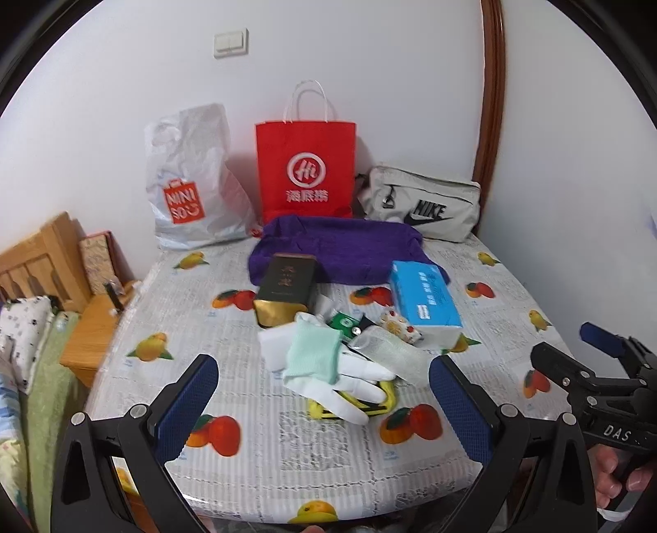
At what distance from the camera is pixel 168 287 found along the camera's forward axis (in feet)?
1.450

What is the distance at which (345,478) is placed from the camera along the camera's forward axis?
21.3 cm

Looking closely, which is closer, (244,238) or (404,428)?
(404,428)

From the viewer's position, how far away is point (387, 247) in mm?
580

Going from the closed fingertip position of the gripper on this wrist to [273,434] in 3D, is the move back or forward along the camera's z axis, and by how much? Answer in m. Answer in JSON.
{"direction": "forward", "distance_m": 0.122}

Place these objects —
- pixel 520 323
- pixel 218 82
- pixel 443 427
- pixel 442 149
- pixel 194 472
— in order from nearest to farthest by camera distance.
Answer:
1. pixel 194 472
2. pixel 443 427
3. pixel 520 323
4. pixel 218 82
5. pixel 442 149

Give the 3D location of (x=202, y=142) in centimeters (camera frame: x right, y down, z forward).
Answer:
(-24.0, -28.2, 39.7)

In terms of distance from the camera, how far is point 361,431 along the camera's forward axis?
0.260 metres

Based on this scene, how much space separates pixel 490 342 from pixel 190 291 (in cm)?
55.8

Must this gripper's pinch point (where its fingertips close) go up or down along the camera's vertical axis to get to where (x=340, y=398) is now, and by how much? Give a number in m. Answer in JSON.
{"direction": "down", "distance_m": 0.093}

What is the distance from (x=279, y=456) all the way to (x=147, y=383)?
214mm

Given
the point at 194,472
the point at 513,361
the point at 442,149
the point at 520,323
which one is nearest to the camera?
the point at 194,472

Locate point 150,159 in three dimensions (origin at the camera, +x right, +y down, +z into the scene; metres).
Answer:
(-0.361, -0.260, 0.382)

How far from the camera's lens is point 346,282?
46.8 cm

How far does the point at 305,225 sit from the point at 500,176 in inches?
26.61

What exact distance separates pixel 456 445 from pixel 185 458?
0.327m

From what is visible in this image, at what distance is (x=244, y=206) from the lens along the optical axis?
1.833 feet

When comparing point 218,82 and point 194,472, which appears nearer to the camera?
point 194,472

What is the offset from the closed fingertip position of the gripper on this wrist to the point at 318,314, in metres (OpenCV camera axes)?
(-0.009, 0.010, 0.252)

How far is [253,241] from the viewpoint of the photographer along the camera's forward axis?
0.585 meters

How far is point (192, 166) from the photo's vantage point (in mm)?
415

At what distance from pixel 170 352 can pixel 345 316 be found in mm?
286

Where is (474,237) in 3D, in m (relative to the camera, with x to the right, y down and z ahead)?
(0.473, -0.149, 0.682)

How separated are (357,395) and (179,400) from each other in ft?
0.762

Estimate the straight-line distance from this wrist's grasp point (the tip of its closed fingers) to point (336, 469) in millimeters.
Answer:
191

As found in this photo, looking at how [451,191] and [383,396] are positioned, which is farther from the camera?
[451,191]

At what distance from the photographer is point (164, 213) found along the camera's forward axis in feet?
1.552
